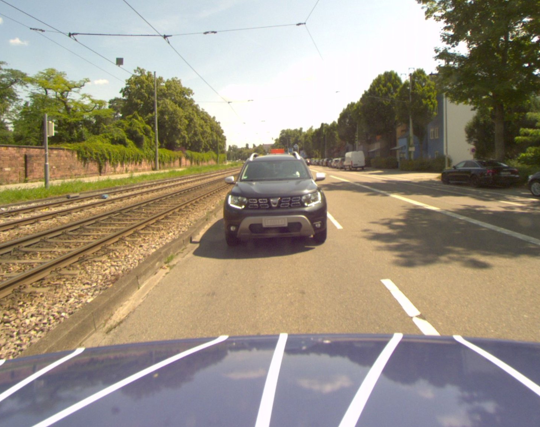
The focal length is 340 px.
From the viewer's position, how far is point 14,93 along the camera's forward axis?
63147 millimetres

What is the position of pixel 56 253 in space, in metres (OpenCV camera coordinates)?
(-3.94, 0.69, 6.62)

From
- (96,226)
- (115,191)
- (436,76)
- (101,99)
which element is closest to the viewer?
(96,226)

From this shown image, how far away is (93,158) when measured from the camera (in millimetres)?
26126

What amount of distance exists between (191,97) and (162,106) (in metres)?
15.7

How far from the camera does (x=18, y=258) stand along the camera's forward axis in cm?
628

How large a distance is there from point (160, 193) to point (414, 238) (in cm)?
1382

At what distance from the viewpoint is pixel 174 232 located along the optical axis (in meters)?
8.02

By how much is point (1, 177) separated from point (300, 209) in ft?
62.3

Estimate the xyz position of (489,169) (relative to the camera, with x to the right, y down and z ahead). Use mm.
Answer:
(10521, -2121, 15578)

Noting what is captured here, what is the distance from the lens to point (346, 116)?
2569 inches

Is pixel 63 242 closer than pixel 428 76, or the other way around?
pixel 63 242

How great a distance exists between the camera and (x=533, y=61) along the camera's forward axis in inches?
675

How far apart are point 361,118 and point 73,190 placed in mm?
48790

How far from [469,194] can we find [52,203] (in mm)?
16793

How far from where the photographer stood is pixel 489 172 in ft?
51.3

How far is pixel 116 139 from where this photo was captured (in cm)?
3160

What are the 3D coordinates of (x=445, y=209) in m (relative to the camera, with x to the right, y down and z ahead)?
(5.27, -0.15, 10.02)

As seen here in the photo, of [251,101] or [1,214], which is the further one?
[251,101]

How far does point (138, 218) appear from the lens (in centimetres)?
1012

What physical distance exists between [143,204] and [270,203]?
9.11 m

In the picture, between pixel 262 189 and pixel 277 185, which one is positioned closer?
pixel 262 189

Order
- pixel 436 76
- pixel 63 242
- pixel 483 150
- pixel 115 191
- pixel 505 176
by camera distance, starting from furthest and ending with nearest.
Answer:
pixel 483 150
pixel 436 76
pixel 115 191
pixel 505 176
pixel 63 242
